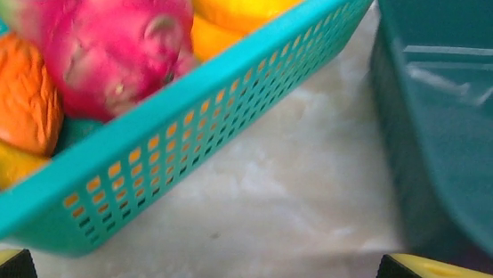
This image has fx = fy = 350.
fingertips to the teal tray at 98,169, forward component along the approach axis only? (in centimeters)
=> approx. 2.9 centimeters
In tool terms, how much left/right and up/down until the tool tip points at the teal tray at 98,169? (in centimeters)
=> 3.5 centimeters left, 1.4 centimeters up
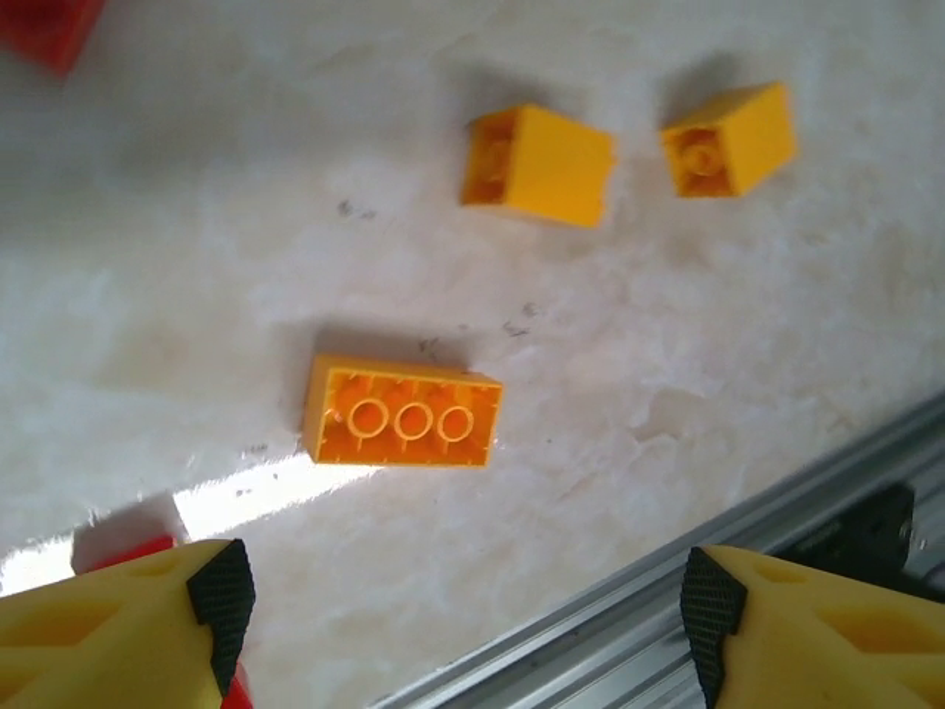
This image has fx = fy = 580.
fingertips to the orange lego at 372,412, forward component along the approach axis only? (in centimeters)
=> approx. 9.4 centimeters
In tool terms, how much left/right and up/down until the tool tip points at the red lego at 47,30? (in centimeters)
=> 9.5 centimeters left, 8.2 centimeters up
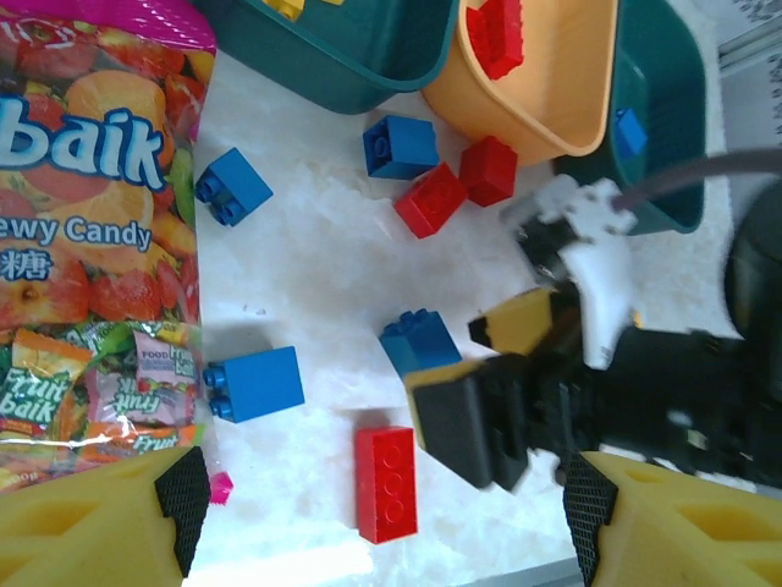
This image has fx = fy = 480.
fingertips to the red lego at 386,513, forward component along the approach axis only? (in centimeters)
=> approx. 13.1 centimeters
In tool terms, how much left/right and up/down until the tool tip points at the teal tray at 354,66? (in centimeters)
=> 1.8 centimeters left, 7.0 centimeters up
